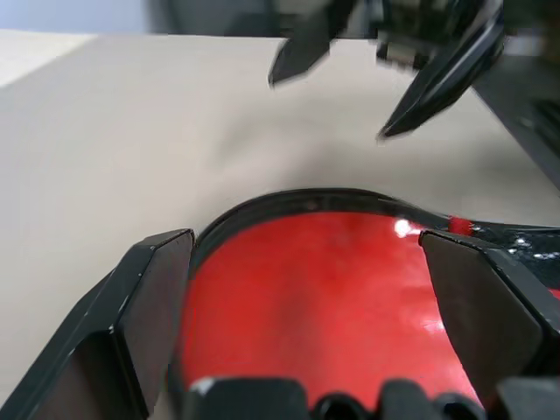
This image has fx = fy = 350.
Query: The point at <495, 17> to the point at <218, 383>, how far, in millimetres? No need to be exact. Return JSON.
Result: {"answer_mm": 176}
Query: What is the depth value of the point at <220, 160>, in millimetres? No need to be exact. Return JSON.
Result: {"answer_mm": 306}
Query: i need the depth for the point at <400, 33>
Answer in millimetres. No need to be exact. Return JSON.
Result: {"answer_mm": 192}
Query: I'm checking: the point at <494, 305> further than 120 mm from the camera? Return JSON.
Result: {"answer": false}
